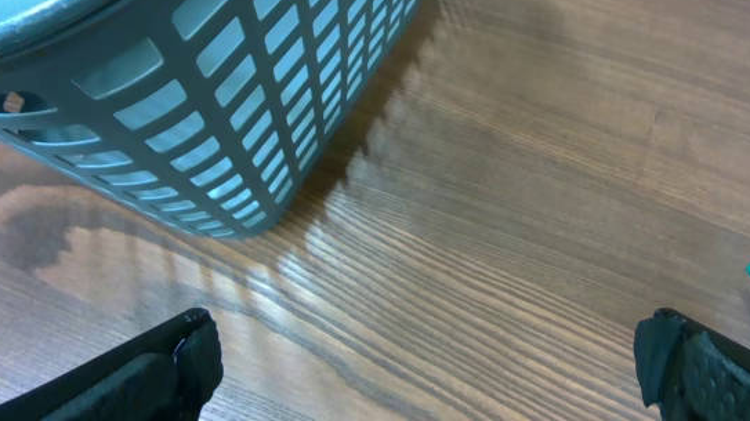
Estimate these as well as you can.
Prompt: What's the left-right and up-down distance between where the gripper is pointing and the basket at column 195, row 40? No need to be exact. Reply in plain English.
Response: 9 centimetres left and 4 centimetres up.

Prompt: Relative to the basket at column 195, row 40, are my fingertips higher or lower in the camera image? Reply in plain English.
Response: The fingertips are lower in the camera image.

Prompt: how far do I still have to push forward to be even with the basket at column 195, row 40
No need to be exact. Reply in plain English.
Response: The basket at column 195, row 40 is 10 centimetres ahead.

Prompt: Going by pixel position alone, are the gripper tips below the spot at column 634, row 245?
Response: Yes.

